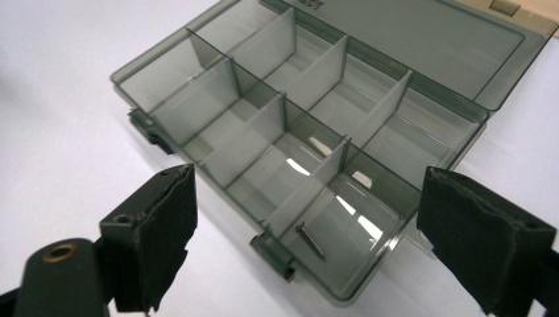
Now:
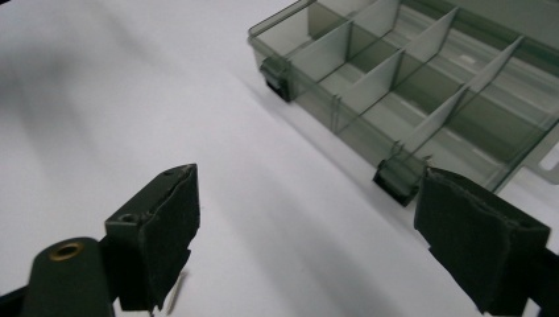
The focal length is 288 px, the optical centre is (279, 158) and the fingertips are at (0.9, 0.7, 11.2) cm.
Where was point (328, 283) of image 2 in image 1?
out of view
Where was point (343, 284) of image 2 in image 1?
out of view
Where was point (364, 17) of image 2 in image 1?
[247, 51]
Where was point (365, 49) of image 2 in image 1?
[253, 87]
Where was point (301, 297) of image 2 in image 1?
out of view
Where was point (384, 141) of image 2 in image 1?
[250, 220]
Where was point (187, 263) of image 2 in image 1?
out of view
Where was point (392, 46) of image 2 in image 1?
[272, 89]
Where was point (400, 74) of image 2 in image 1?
[289, 116]
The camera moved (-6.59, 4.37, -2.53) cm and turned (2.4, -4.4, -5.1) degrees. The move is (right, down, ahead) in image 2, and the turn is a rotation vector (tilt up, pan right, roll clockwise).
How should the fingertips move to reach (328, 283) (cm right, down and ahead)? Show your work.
Match in image 1: out of view, so can't triangulate
Depth by eye: about 16.5 cm
Right of the camera = (x - centre x) * depth / focal length = (328 - 279) * 16.5 / 288 = 2.8 cm
Down from the camera = (y - centre y) * depth / focal length = (283 - 158) * 16.5 / 288 = 7.2 cm
From the fingertips = (right, down, depth) - fingertips = (2.8, 7.2, 16.5) - (0.9, 0.7, 11.2) = (1.9, 6.5, 5.3) cm
Between the fingers? no
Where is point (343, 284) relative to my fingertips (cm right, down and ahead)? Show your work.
Match in image 1: out of view, so can't triangulate
Depth by eye: about 16.3 cm
Right of the camera = (x - centre x) * depth / focal length = (343 - 279) * 16.3 / 288 = 3.6 cm
Down from the camera = (y - centre y) * depth / focal length = (284 - 158) * 16.3 / 288 = 7.1 cm
From the fingertips = (right, down, depth) - fingertips = (3.6, 7.1, 16.3) - (0.9, 0.7, 11.2) = (2.7, 6.4, 5.1) cm
Between the fingers? no
